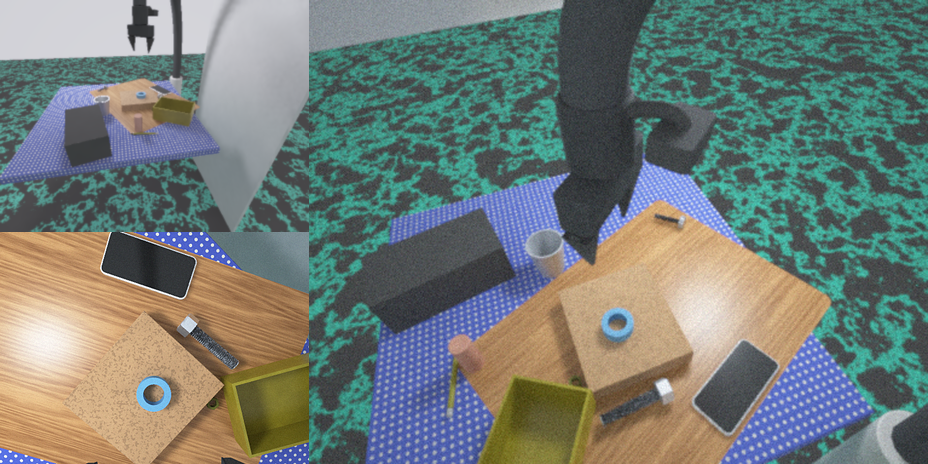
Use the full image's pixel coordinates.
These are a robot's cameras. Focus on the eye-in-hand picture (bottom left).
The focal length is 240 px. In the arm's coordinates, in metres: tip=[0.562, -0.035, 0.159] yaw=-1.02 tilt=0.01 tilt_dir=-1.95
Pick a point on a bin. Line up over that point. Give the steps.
Bin: pixel (285, 402)
Spot straight below the gripper: (156, 388)
Gap right in the picture ≈ 0.224 m
Gap up in the picture ≈ -0.040 m
Picture right, in the arm's axes = (cos(yaw), sin(yaw)) = (cos(-1.02), sin(-1.02)) = (0.523, -0.852)
Picture up, in the arm's axes = (-sin(yaw), cos(yaw)) = (0.852, 0.523)
Move = gap right × picture right + gap up × picture up = 0.224 × (0.523, -0.852) + (-0.040) × (0.852, 0.523) = (0.083, -0.212) m
Target = tip + move = (0.562, -0.035) + (0.083, -0.212) = (0.645, -0.247) m
Length of the move = √(0.083² + (-0.212)²) = 0.228 m
Lined up already (within 0.02 m)? 0.228 ≥ 0.02, so no
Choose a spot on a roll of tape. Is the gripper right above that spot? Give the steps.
Roll of tape: pixel (153, 404)
Spot straight below the gripper: (156, 388)
Gap right in the picture ≈ -0.006 m
Gap up in the picture ≈ -0.022 m
Picture right, in the arm's axes = (cos(yaw), sin(yaw)) = (cos(-1.02), sin(-1.02)) = (0.523, -0.852)
Picture up, in the arm's axes = (-sin(yaw), cos(yaw)) = (0.852, 0.523)
Move = gap right × picture right + gap up × picture up = -0.006 × (0.523, -0.852) + (-0.022) × (0.852, 0.523) = (-0.022, -0.006) m
Target = tip + move = (0.562, -0.035) + (-0.022, -0.006) = (0.540, -0.041) m
Length of the move = √((-0.022)² + (-0.006)²) = 0.023 m
Lined up (within 0.02 m)? 0.023 ≥ 0.02, so no
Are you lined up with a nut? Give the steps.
Nut: pixel (214, 405)
Spot straight below the gripper: (156, 388)
Gap right in the picture ≈ 0.099 m
Gap up in the picture ≈ -0.041 m
Picture right, in the arm's axes = (cos(yaw), sin(yaw)) = (cos(-1.02), sin(-1.02)) = (0.523, -0.852)
Picture up, in the arm's axes = (-sin(yaw), cos(yaw)) = (0.852, 0.523)
Move = gap right × picture right + gap up × picture up = 0.099 × (0.523, -0.852) + (-0.041) × (0.852, 0.523) = (0.017, -0.106) m
Target = tip + move = (0.562, -0.035) + (0.017, -0.106) = (0.579, -0.141) m
Length of the move = √(0.017² + (-0.106)²) = 0.107 m
Lined up (within 0.02 m)? 0.107 ≥ 0.02, so no
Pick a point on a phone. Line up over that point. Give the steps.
Phone: pixel (148, 264)
Spot straight below the gripper: (156, 388)
Gap right in the picture ≈ -0.007 m
Gap up in the picture ≈ 0.195 m
Picture right, in the arm's axes = (cos(yaw), sin(yaw)) = (cos(-1.02), sin(-1.02)) = (0.523, -0.852)
Picture up, in the arm's axes = (-sin(yaw), cos(yaw)) = (0.852, 0.523)
Move = gap right × picture right + gap up × picture up = -0.007 × (0.523, -0.852) + 0.195 × (0.852, 0.523) = (0.162, 0.108) m
Target = tip + move = (0.562, -0.035) + (0.162, 0.108) = (0.724, 0.073) m
Length of the move = √(0.162² + 0.108²) = 0.195 m
Lined up already (within 0.02 m)? 0.195 ≥ 0.02, so no
